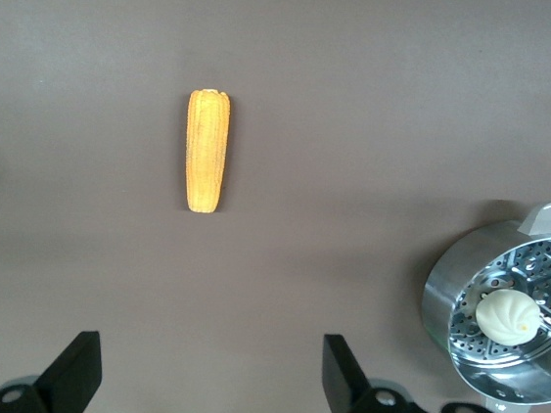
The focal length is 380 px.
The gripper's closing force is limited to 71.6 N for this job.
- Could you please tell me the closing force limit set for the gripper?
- 71.6 N
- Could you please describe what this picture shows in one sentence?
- A yellow ear of corn lies on a plain grey surface, with a metal steamer-like pot holding a white, swirled bun-like item at the right and dark gripper fingers at the bottom edge.
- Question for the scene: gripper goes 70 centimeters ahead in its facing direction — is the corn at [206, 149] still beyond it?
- No
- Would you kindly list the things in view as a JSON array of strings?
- ["ear of corn", "perforated metal pot", "white swirled bun-like item", "black gripper fingers", "grey surface"]
